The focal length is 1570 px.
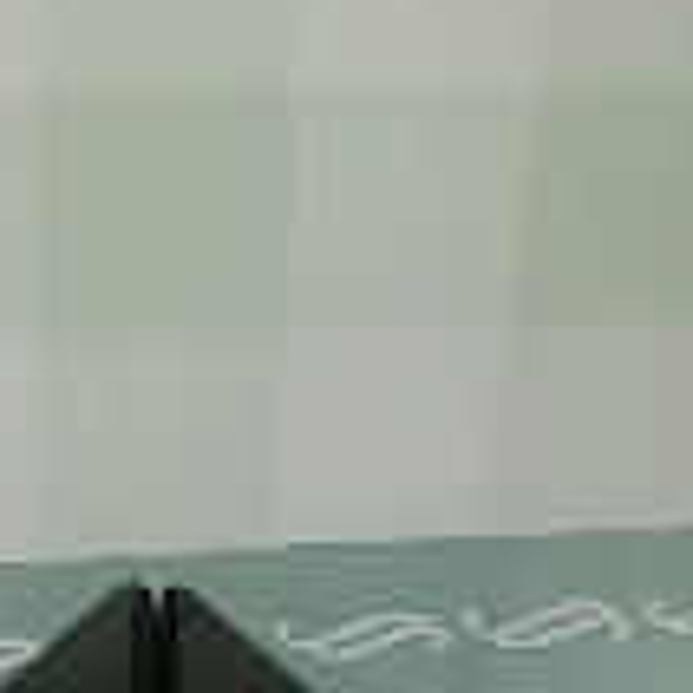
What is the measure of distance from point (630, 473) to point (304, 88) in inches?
3.68

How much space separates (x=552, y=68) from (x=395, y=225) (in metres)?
0.035

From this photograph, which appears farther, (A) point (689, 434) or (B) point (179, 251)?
(A) point (689, 434)

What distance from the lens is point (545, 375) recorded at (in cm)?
27.6

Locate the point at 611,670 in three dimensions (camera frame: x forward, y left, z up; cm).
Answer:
(29.9, -4.9, -6.1)

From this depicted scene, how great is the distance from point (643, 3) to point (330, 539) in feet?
0.337

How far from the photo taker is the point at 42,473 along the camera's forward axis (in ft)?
0.842

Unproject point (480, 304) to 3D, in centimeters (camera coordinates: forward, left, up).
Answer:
(26.8, -2.2, 0.7)

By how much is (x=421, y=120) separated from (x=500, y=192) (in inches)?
0.73

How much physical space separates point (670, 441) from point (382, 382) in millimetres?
56

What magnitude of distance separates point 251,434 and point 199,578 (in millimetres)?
28

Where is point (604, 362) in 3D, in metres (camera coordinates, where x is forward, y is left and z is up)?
(0.278, -0.044, -0.003)

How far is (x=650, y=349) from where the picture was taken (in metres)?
0.279

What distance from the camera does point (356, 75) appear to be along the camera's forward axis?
250mm

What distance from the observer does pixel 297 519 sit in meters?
0.272

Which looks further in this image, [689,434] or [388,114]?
[689,434]

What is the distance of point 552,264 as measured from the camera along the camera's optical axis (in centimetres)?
26.9

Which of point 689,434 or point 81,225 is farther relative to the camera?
point 689,434

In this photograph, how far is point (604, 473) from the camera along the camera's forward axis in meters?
0.285

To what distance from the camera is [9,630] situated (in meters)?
0.264

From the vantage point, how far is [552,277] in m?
0.270
